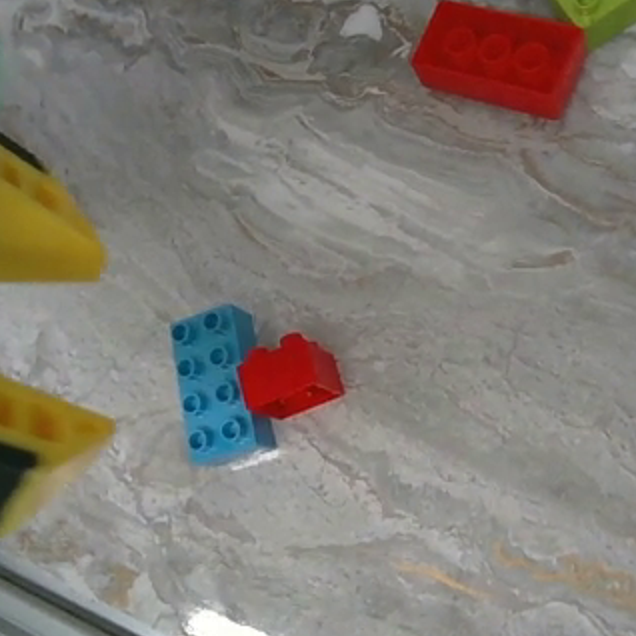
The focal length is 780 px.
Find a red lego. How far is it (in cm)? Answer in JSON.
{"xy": [505, 59], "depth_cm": 31.3}
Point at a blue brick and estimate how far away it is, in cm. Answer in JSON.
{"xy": [211, 339], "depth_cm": 33.6}
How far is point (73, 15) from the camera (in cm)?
43.8
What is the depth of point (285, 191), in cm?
36.2
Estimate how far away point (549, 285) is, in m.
0.309
